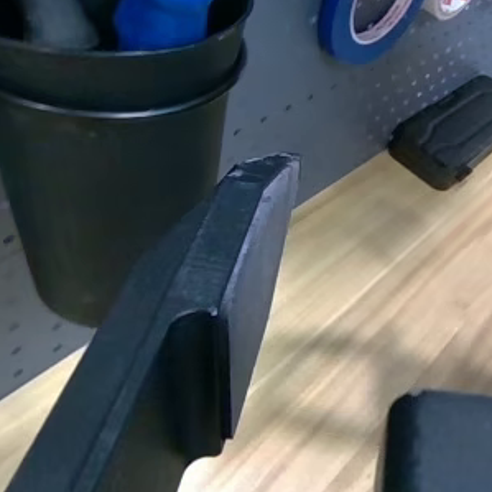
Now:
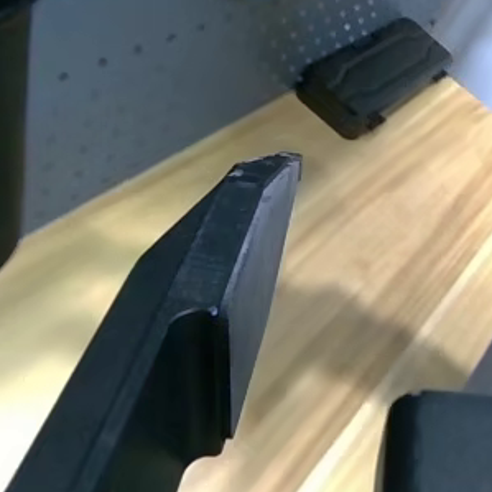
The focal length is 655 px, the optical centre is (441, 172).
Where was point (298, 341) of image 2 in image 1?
[408, 376]
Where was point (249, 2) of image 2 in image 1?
[350, 72]
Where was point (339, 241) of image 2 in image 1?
[438, 284]
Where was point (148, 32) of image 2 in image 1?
[271, 104]
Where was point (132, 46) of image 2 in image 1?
[259, 117]
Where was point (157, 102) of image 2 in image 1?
hidden
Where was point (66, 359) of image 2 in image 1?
hidden
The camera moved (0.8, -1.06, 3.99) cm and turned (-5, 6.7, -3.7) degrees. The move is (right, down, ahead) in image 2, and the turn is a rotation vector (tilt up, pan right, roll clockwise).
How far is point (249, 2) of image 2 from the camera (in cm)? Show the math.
Match in image 1: (350, 72)
Lens distortion: small
Corrected for the turn = (350, 72) rotated by (5, -6.7, 3.7) degrees = (277, 1)
Disparity in x = 277 - 249 = 28 px
Pixels from centre = 277 - 441 = -164 px
Depth = (focal length * move right - pixels from centre * move ahead) / disparity = (655 * 0.8 - (-164) * 3.99) / 28 = (524 - (-654.36)) / 28 = 1178.36 / 28 = 42.1 cm
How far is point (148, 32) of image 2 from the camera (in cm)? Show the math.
Match in image 1: (271, 104)
Lens distortion: small
Corrected for the turn = (271, 104) rotated by (5, -6.7, 3.7) degrees = (190, 28)
Disparity in x = 190 - 148 = 42 px
Pixels from centre = 190 - 441 = -251 px
Depth = (focal length * move right - pixels from centre * move ahead) / disparity = (655 * 0.8 - (-251) * 3.99) / 42 = (524 - (-1001.49)) / 42 = 1525.49 / 42 = 36.3 cm
